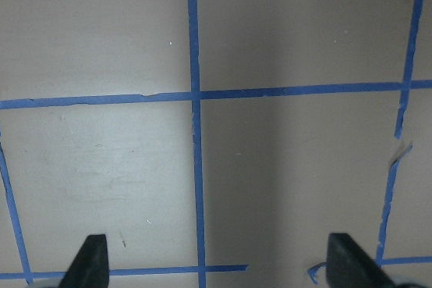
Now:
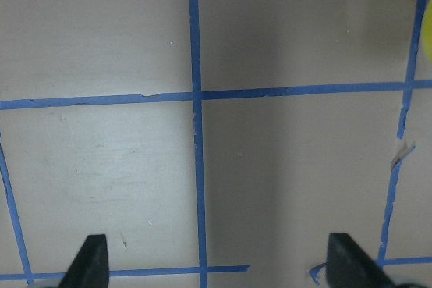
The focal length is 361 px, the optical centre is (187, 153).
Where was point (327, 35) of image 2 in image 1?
[325, 35]
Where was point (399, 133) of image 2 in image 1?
[397, 132]
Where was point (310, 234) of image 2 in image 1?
[309, 234]
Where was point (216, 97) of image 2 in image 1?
[215, 97]
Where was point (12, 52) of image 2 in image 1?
[13, 52]
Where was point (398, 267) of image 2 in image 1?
[396, 267]
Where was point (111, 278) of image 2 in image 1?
[111, 277]
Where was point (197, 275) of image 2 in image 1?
[196, 274]
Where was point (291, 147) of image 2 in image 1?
[289, 146]
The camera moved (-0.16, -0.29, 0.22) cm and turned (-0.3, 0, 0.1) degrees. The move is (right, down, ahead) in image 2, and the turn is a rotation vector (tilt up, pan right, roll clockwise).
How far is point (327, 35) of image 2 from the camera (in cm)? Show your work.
In image 1: (325, 35)
Lens distortion: small
Without the rotation = (325, 35) rotated by (0.3, 0, -0.1) degrees = (325, 33)
Shift in x = 325 − 327 = -2 px, too small to triangulate
Estimated depth ≈ 39.2 cm
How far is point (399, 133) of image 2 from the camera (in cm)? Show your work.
In image 1: (397, 132)
Lens distortion: small
Without the rotation = (397, 132) rotated by (0.3, 0, -0.1) degrees = (397, 130)
Shift in y = 130 − 133 = -3 px, too small to triangulate
Estimated depth ≈ 42.0 cm
